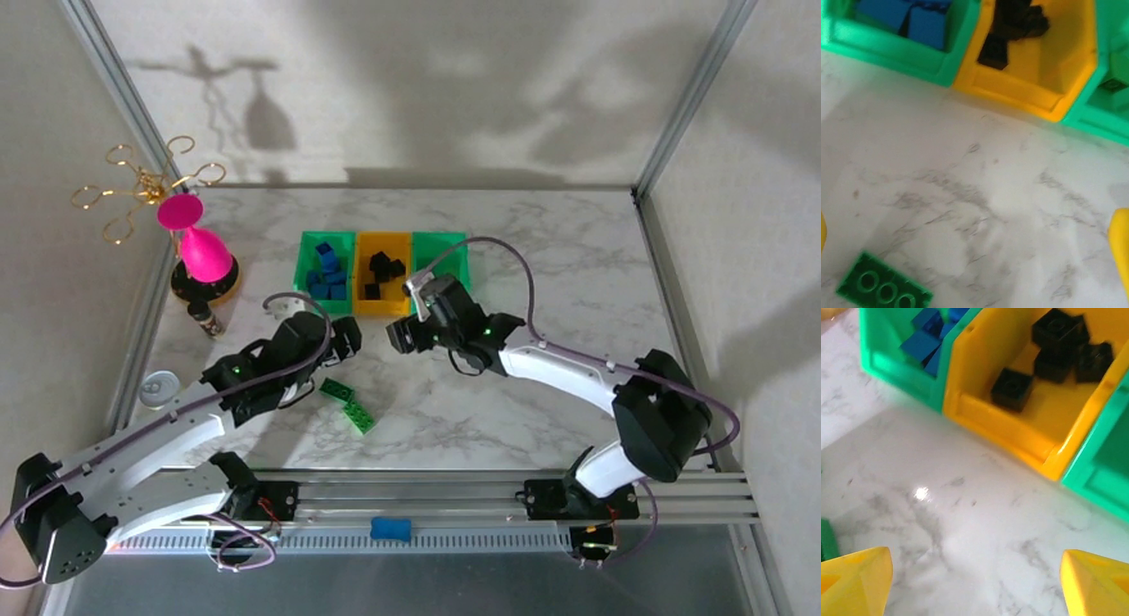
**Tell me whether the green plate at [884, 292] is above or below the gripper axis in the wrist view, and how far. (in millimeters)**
126 down

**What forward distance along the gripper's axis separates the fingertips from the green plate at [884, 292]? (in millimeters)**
50

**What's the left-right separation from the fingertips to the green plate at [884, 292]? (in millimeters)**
59 to the left

